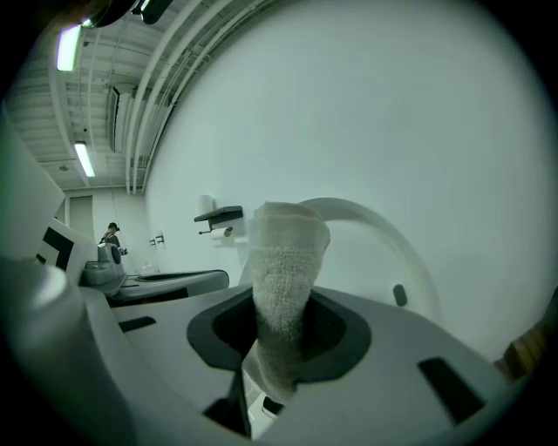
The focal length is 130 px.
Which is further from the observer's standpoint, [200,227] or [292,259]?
[200,227]

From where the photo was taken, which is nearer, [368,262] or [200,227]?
[368,262]

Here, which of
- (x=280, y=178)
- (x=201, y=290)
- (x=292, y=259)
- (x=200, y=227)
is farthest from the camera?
(x=200, y=227)

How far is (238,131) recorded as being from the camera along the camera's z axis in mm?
520

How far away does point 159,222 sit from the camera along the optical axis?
59.69 inches

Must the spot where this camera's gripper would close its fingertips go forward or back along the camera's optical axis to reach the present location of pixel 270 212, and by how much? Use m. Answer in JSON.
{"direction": "back", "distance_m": 0.026}

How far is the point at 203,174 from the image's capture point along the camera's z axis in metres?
0.695

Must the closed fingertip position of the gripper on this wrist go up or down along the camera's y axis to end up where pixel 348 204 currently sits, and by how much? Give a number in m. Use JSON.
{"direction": "up", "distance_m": 0.080}

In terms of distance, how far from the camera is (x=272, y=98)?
16.33 inches

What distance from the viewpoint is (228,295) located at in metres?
0.075

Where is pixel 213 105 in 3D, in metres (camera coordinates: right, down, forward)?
(-0.431, -0.731, 0.623)

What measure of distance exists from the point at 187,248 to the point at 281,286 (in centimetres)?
119.9

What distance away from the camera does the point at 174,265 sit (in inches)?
50.15

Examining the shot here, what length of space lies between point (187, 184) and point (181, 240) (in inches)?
20.36

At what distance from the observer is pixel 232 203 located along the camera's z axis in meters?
0.576

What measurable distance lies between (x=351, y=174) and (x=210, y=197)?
62.6cm

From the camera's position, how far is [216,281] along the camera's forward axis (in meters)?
0.128

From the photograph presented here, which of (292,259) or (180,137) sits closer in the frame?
(292,259)

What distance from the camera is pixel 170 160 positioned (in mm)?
1056

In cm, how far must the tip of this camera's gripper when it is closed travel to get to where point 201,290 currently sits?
7.0

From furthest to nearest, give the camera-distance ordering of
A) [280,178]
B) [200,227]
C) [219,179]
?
[200,227], [219,179], [280,178]

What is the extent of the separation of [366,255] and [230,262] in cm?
51.9

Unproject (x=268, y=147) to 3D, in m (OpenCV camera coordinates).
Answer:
(-0.044, -0.270, 0.448)

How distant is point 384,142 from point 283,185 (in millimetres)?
325

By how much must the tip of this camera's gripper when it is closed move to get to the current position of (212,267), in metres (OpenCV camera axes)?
(-0.425, 0.244, 0.642)

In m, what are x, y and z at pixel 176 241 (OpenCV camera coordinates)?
(-1.039, 0.209, 1.104)

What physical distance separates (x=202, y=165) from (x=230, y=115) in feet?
1.100
